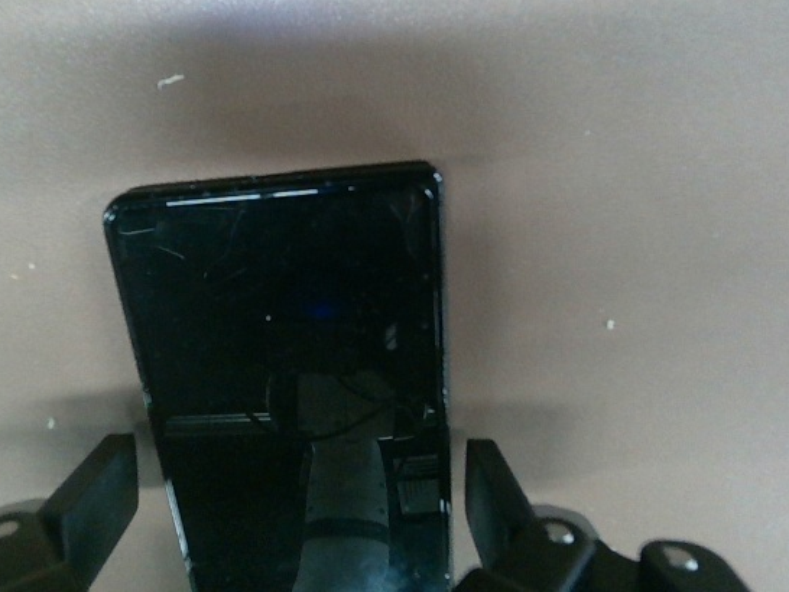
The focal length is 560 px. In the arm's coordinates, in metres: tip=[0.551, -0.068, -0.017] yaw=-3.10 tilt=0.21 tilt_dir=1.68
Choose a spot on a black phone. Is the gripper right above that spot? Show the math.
Black phone: pixel (283, 295)
Where the gripper would land: (306, 451)
Offset right in the image ≈ -0.002 m
Offset up in the image ≈ 0.062 m
Image right, in the arm's axes = (cos(yaw), sin(yaw)) = (cos(-3.10), sin(-3.10)) = (-0.999, -0.042)
Image up, in the arm's axes = (-sin(yaw), cos(yaw)) = (0.042, -0.999)
Move = offset right × image right + offset up × image up = -0.002 × (-0.999, -0.042) + 0.062 × (0.042, -0.999) = (0.005, -0.062) m
Target = tip + move = (0.551, -0.068) + (0.005, -0.062) = (0.556, -0.130) m
Length of the move = √(0.005² + (-0.062)²) = 0.062 m
Lined up (within 0.02 m)? 0.062 ≥ 0.02, so no
